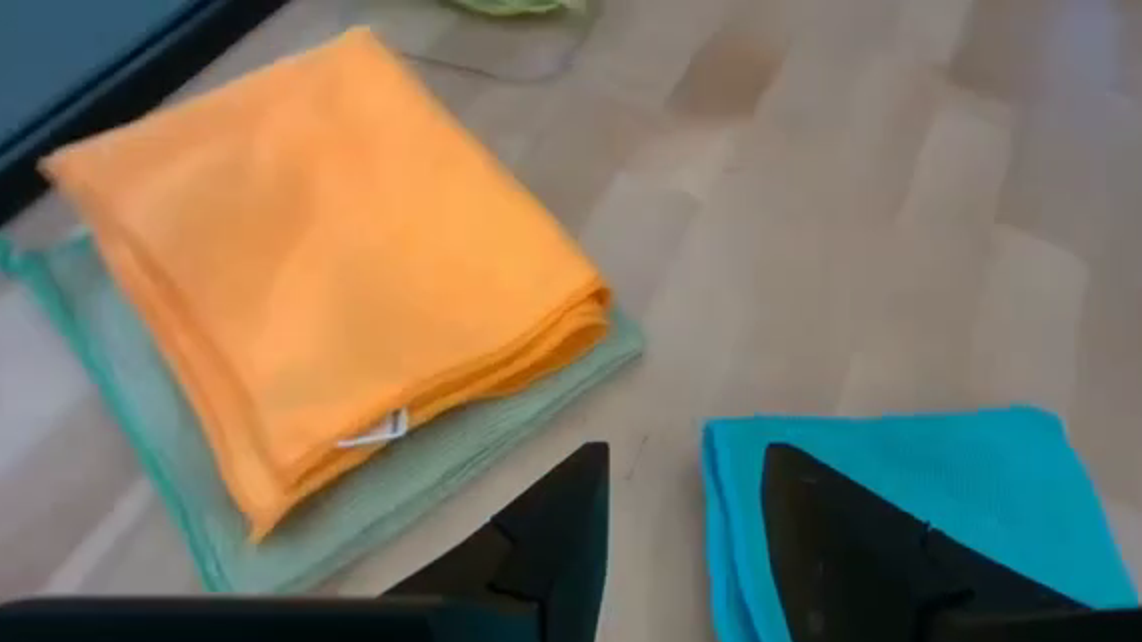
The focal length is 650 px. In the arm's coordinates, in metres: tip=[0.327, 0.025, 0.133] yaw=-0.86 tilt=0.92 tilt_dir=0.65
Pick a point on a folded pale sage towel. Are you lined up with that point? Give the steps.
Folded pale sage towel: pixel (167, 471)
Where the gripper would land if lowered vertically: (630, 635)
Gap right in the image ≈ -0.170 m
Gap up in the image ≈ 0.050 m
Image right, in the arm's axes = (cos(yaw), sin(yaw)) = (cos(-0.86), sin(-0.86)) = (0.652, -0.758)
Image up, in the arm's axes = (-sin(yaw), cos(yaw)) = (0.758, 0.652)
Move = gap right · image right + gap up · image up = -0.170 · (0.652, -0.758) + 0.050 · (0.758, 0.652) = (-0.073, 0.161) m
Target = tip + move = (0.327, 0.025) + (-0.073, 0.161) = (0.254, 0.186) m
Distance to move = √((-0.073)² + 0.161²) = 0.177 m
Lined up (within 0.02 m)? 0.177 ≥ 0.02, so no
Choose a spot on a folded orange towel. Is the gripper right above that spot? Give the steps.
Folded orange towel: pixel (329, 261)
Where the gripper would land if lowered vertically: (630, 635)
Gap right in the image ≈ -0.126 m
Gap up in the image ≈ 0.133 m
Image right, in the arm's axes = (cos(yaw), sin(yaw)) = (cos(-0.86), sin(-0.86)) = (0.652, -0.758)
Image up, in the arm's axes = (-sin(yaw), cos(yaw)) = (0.758, 0.652)
Move = gap right · image right + gap up · image up = -0.126 · (0.652, -0.758) + 0.133 · (0.758, 0.652) = (0.019, 0.182) m
Target = tip + move = (0.327, 0.025) + (0.019, 0.182) = (0.346, 0.207) m
Distance to move = √(0.019² + 0.182²) = 0.183 m
Lined up (within 0.02 m)? 0.183 ≥ 0.02, so no
